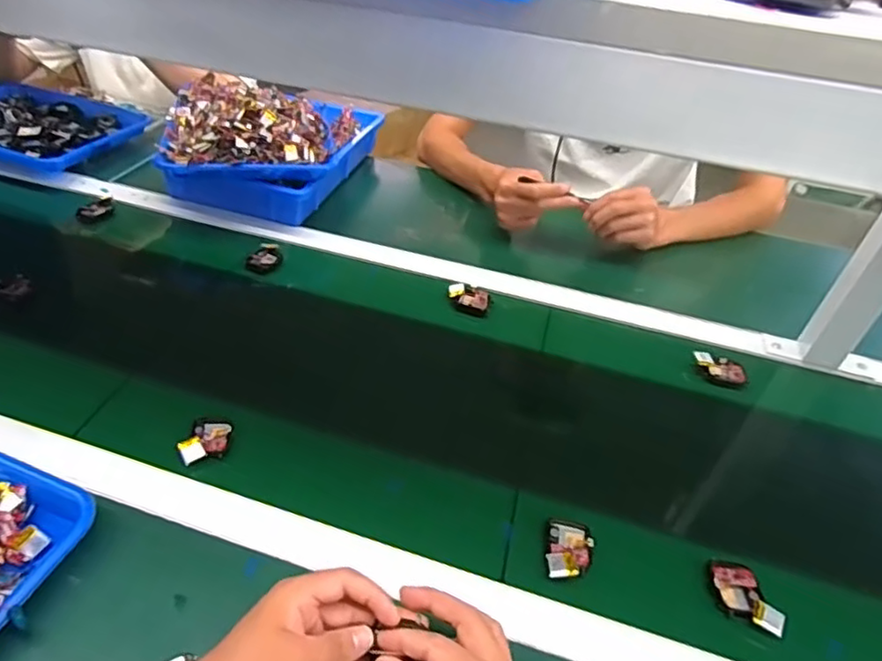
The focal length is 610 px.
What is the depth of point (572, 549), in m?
0.502
